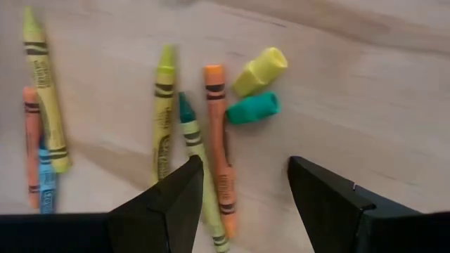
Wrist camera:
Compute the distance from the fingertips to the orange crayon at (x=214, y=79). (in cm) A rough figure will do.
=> 5 centimetres
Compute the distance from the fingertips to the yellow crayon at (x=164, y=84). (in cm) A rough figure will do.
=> 5 centimetres
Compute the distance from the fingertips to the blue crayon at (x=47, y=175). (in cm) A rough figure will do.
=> 10 centimetres
